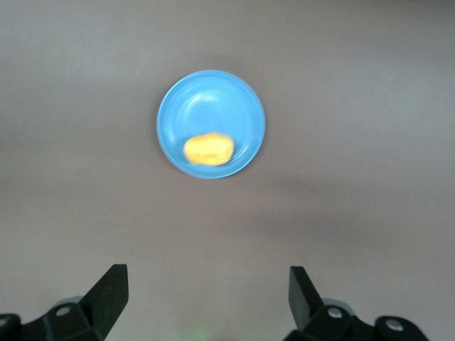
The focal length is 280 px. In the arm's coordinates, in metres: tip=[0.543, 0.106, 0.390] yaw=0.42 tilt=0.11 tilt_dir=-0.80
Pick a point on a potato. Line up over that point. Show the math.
Potato: at (212, 148)
Going straight down, the gripper lands at: (214, 163)
Offset right in the picture ~ -0.003 m
Offset up in the picture ~ 0.028 m
Picture right, in the arm's axes = (cos(yaw), sin(yaw)) = (cos(0.42), sin(0.42)) = (0.913, 0.408)
Picture up, in the arm's axes = (-sin(yaw), cos(yaw)) = (-0.408, 0.913)
Move = offset right * picture right + offset up * picture up = -0.003 * (0.913, 0.408) + 0.028 * (-0.408, 0.913) = (-0.014, 0.024) m
Goal = tip + move = (0.543, 0.106) + (-0.014, 0.024) = (0.529, 0.130) m
Length of the move = sqrt((-0.014)**2 + 0.024**2) = 0.028 m
Lined up to begin with (within 0.02 m)? 0.028 >= 0.02, so no
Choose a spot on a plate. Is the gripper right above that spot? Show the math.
Plate: at (210, 101)
Going straight down, the gripper lands at: (214, 163)
Offset right in the picture ~ -0.005 m
Offset up in the picture ~ 0.112 m
Picture right, in the arm's axes = (cos(yaw), sin(yaw)) = (cos(0.42), sin(0.42)) = (0.913, 0.408)
Picture up, in the arm's axes = (-sin(yaw), cos(yaw)) = (-0.408, 0.913)
Move = offset right * picture right + offset up * picture up = -0.005 * (0.913, 0.408) + 0.112 * (-0.408, 0.913) = (-0.050, 0.100) m
Goal = tip + move = (0.543, 0.106) + (-0.050, 0.100) = (0.493, 0.206) m
Length of the move = sqrt((-0.050)**2 + 0.100**2) = 0.112 m
Lined up (within 0.02 m)? 0.112 >= 0.02, so no
